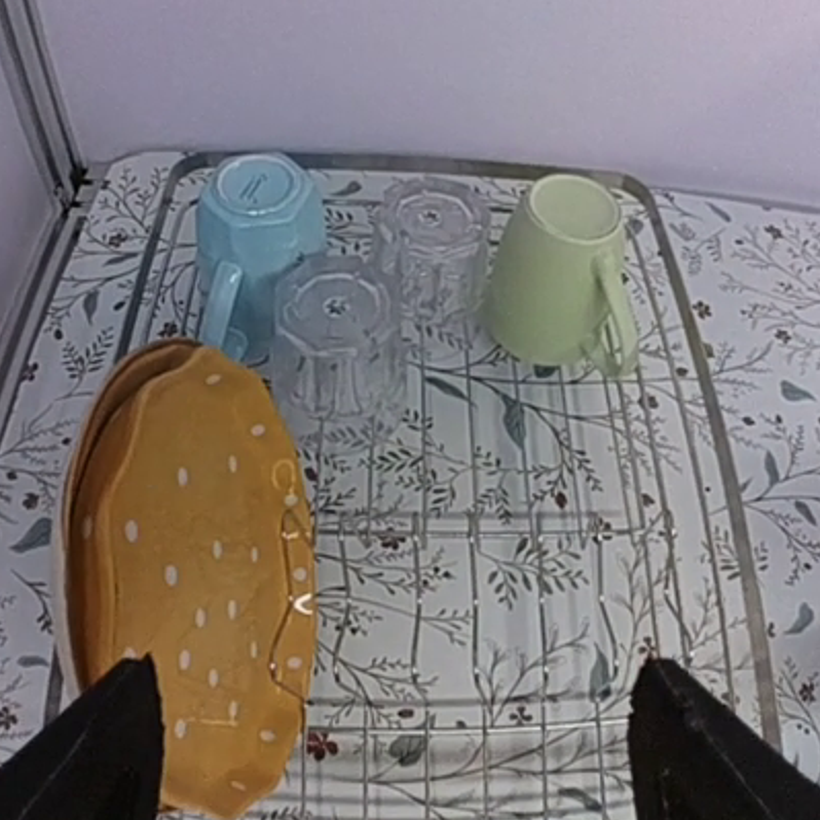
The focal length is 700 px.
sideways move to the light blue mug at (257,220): 2.8 inches to the left
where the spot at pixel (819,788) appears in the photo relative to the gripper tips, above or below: below
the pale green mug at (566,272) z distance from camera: 14.9 inches
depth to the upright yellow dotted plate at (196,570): 10.5 inches
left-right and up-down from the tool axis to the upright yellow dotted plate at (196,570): 3.2 inches to the left / 4.4 inches down
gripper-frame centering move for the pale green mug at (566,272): 3.7 inches to the right / 1.6 inches down
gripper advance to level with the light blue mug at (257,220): 11.3 inches
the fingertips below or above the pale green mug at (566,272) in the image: below
